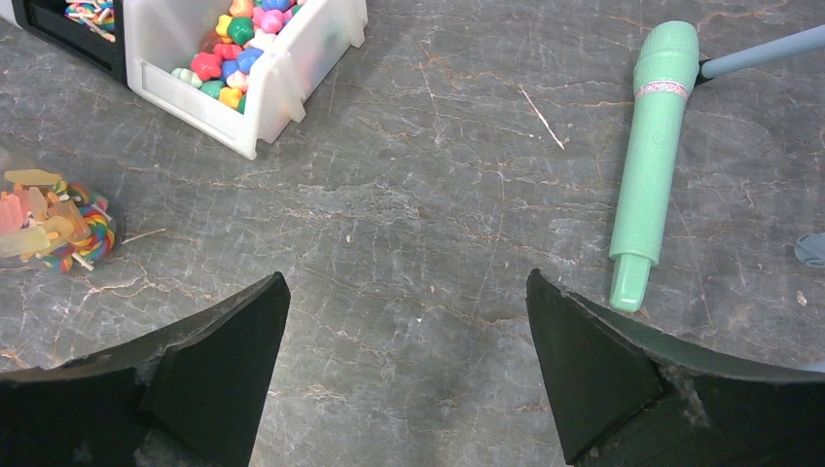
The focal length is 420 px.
[INFO] required lateral move for the jar at pixel (61, 221): Left
[INFO] the jar at pixel (61, 221) forward offset from the jaw tips along the tool axis: 3.7 inches
